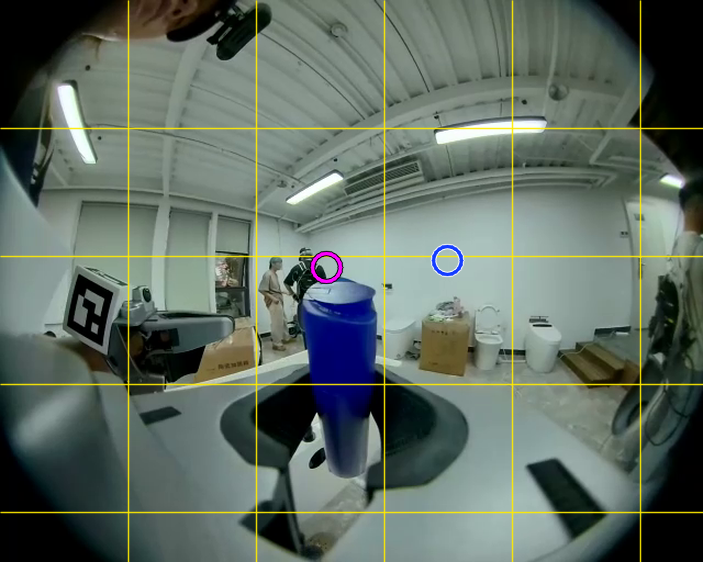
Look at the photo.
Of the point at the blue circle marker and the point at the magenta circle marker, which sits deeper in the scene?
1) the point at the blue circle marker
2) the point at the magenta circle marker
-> 2
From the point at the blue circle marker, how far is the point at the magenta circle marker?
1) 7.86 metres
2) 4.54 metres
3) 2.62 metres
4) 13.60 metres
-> 3
